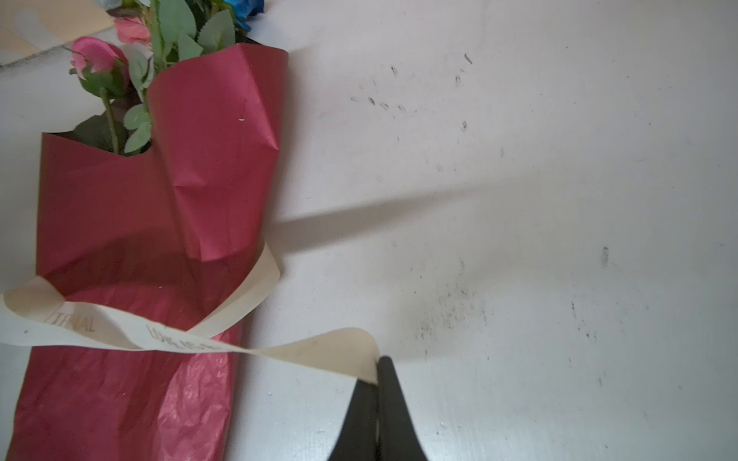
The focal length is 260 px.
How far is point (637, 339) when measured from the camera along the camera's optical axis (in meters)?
0.173

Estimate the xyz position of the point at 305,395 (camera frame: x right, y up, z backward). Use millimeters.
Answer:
(-56, -124, -200)

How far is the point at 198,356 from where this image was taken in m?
0.187

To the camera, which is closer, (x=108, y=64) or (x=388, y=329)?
(x=388, y=329)

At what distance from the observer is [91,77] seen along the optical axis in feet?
0.915

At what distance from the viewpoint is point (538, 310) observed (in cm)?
18.6

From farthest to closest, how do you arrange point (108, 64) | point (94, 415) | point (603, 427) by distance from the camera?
point (108, 64)
point (94, 415)
point (603, 427)

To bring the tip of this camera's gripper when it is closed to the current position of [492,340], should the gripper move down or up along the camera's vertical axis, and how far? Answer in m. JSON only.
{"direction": "down", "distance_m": 0.028}

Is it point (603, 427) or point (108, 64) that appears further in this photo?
point (108, 64)

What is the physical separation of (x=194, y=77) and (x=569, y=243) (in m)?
0.313

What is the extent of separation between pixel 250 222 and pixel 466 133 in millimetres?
195

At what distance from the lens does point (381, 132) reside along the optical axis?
0.241 metres

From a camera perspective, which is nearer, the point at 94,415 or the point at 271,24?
the point at 94,415

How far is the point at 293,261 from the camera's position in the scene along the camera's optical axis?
226mm

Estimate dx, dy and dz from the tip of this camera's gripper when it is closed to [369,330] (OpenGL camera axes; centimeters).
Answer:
(-0.5, -2.7, -10.8)

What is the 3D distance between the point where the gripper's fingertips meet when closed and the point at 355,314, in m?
0.115

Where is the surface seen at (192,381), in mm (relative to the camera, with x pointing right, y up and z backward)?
(-132, -105, -184)

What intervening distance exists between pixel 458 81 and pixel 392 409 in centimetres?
25.2

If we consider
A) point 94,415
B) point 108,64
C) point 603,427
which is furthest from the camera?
point 108,64

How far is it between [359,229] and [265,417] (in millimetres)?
157

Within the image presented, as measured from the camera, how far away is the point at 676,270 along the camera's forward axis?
177 mm

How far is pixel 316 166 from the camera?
0.244 meters

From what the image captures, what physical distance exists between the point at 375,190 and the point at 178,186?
155mm

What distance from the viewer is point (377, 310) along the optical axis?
205mm

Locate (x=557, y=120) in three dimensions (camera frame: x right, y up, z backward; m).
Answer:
(0.150, 0.081, -0.215)

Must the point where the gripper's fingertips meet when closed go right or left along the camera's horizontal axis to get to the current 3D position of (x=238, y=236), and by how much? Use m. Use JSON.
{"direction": "left", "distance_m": 0.106}

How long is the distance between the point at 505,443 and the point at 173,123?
0.327 m
